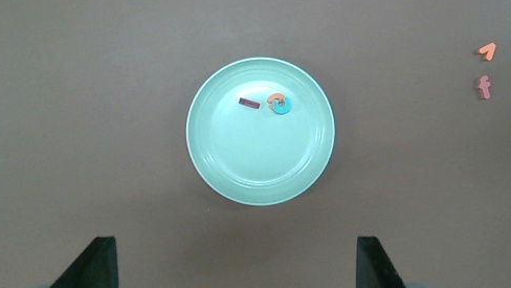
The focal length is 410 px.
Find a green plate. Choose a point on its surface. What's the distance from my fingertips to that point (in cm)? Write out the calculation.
Where the fingertips would meet: pixel (238, 244), depth: about 16.4 cm
Green plate: pixel (259, 155), depth: about 55.9 cm
Ahead = object depth - fingertip depth = 55.9 - 16.4 = 39.5 cm
Right of the fingertips: about 0.4 cm
Down from the fingertips: about 2.6 cm
Distance = sqrt(ahead^2 + right^2 + down^2) = sqrt(39.5^2 + 0.4^2 + 2.6^2) = 39.6 cm
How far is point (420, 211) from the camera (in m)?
0.58
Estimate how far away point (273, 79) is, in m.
0.56
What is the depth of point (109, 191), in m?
0.55
